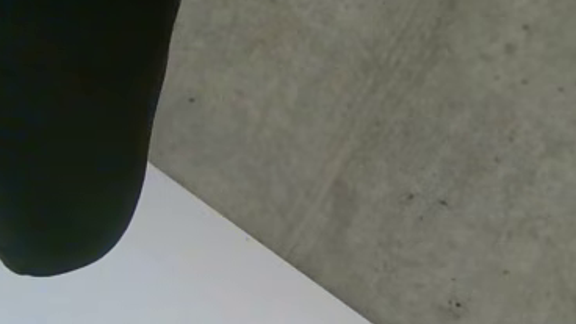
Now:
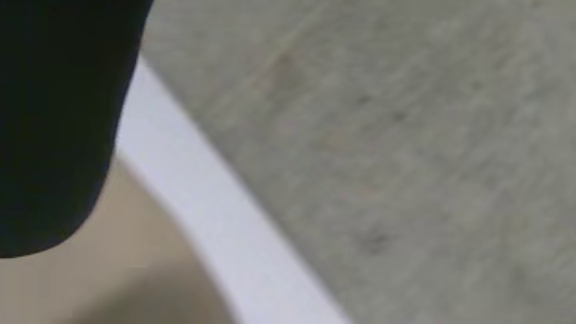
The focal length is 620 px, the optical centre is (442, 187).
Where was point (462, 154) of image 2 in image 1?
[503, 217]
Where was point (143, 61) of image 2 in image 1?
[224, 218]
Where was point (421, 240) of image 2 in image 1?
[492, 296]
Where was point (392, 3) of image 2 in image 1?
[410, 114]
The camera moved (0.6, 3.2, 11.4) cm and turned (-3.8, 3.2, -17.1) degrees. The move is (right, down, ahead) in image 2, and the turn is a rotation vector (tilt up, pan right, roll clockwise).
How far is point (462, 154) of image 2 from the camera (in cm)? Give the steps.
In image 1: (503, 217)
Lens distortion: small
Without the rotation = (503, 217) rotated by (3.8, -3.2, 17.1) degrees = (463, 188)
Parallax in y = 188 - 154 = 34 px
Pixels from centre = 188 - 187 = 1 px
Depth = (focal length · move down - pixels from centre · move ahead) / parallax = (620 · 3.2 - 1 · 11.4) / 34 = (1984 - 11.4) / 34 = 1972.6 / 34 = 58.0 cm
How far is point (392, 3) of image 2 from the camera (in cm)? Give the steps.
In image 1: (410, 114)
Lens distortion: small
Without the rotation = (410, 114) rotated by (3.8, -3.2, 17.1) degrees = (405, 61)
Parallax in y = 61 - 3 = 58 px
Pixels from centre = 61 - 187 = -126 px
Depth = (focal length · move down - pixels from centre · move ahead) / parallax = (620 · 3.2 - (-126) · 11.4) / 58 = (1984 - (-1436.4)) / 58 = 3420.4 / 58 = 59.0 cm
